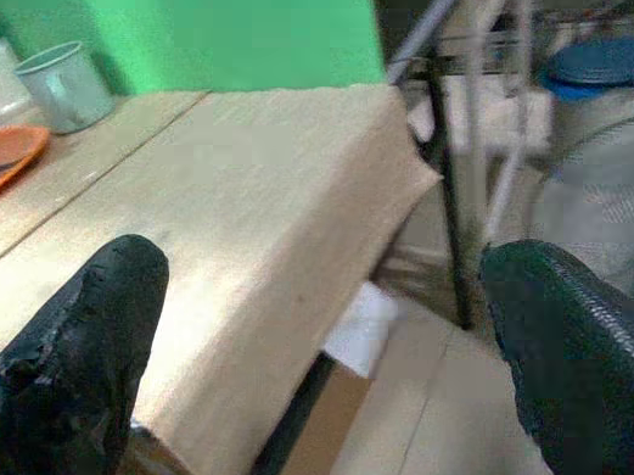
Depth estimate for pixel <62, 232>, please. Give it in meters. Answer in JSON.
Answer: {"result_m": 0.371}
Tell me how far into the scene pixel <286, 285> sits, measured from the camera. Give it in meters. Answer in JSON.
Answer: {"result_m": 0.302}
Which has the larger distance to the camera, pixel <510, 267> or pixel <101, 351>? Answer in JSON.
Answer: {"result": "pixel <510, 267>"}
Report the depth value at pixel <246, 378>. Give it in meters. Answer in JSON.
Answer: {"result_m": 0.276}
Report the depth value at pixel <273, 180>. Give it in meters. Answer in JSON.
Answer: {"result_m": 0.358}
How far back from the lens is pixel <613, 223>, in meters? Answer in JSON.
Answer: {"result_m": 0.708}
